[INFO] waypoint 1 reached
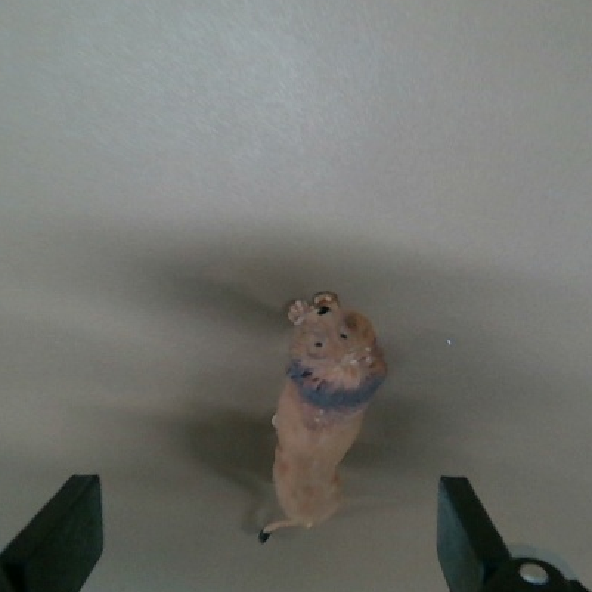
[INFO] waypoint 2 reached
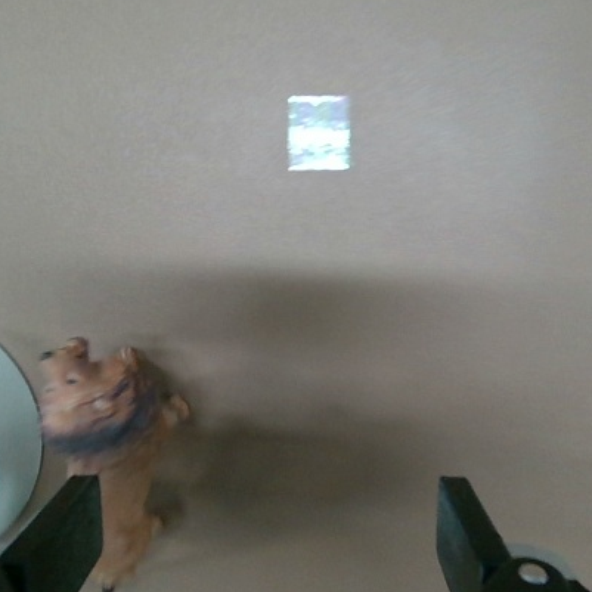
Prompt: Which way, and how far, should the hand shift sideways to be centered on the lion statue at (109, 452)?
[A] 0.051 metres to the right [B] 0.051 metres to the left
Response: B

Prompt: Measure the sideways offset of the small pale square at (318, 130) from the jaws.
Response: 0.015 metres to the right

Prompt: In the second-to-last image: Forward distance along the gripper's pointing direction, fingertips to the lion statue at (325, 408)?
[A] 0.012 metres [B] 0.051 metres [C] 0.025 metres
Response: C

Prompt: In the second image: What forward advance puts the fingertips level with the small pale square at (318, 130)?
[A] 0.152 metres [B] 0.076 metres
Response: B

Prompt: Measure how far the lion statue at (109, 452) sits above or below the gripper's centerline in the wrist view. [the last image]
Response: 0.006 metres up

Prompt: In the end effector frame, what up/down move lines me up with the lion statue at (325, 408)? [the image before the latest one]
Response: 0.016 metres up

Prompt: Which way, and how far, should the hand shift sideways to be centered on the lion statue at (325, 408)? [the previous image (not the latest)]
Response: 0.016 metres to the right

